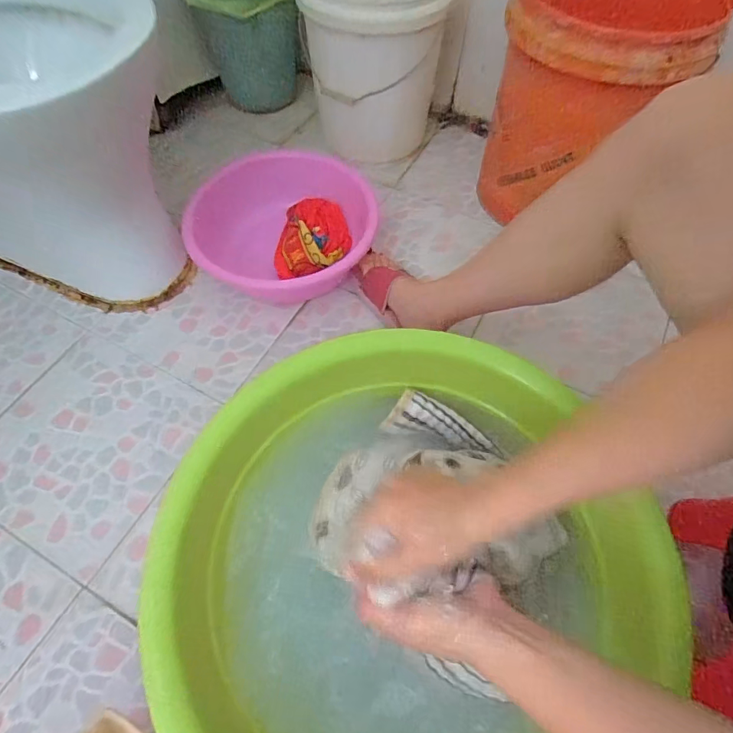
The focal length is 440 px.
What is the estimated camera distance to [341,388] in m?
0.549

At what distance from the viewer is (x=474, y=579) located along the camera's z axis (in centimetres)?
37.2

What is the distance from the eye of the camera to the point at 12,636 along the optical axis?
1.757ft

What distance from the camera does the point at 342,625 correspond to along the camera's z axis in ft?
1.530

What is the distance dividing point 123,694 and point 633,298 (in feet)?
3.135

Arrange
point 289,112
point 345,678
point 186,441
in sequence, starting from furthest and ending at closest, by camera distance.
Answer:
point 289,112, point 186,441, point 345,678

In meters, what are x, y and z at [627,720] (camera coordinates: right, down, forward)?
(0.160, 0.218, 0.273)

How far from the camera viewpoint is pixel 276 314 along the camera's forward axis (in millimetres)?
792

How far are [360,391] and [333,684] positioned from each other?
305mm

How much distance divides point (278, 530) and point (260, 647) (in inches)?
4.42

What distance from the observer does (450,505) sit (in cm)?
35.8

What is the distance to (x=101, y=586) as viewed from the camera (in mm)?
571

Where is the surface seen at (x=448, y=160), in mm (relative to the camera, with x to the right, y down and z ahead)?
(193, -482, 1040)

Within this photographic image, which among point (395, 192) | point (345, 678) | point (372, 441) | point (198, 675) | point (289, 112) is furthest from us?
point (289, 112)

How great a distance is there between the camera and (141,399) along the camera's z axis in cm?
70.3

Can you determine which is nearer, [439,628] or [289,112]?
[439,628]

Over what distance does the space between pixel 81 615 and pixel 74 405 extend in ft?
0.999

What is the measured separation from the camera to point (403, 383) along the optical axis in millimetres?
567

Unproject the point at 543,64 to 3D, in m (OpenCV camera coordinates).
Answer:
(0.254, -0.433, 0.636)

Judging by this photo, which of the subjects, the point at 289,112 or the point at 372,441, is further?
the point at 289,112

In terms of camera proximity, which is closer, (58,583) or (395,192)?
(58,583)

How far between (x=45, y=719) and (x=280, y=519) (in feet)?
1.109

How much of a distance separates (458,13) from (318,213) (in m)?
0.414
